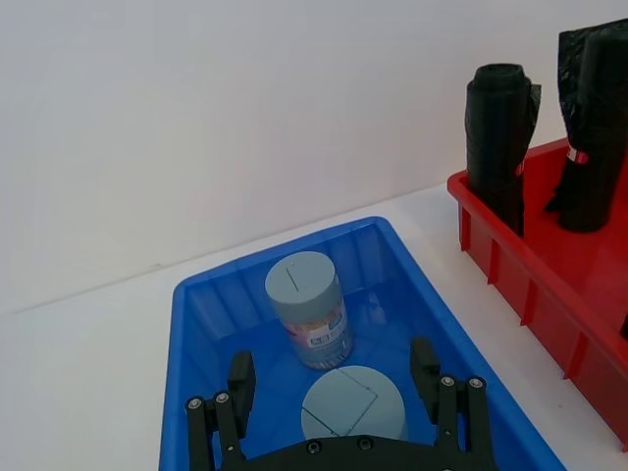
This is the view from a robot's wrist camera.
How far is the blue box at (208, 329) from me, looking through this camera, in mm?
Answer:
306
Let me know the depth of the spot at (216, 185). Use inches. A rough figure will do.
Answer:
16
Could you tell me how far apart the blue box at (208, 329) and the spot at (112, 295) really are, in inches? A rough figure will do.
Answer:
7
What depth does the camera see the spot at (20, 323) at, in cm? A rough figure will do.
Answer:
40
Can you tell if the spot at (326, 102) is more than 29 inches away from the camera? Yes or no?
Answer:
no
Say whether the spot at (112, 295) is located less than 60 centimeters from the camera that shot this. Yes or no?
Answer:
yes
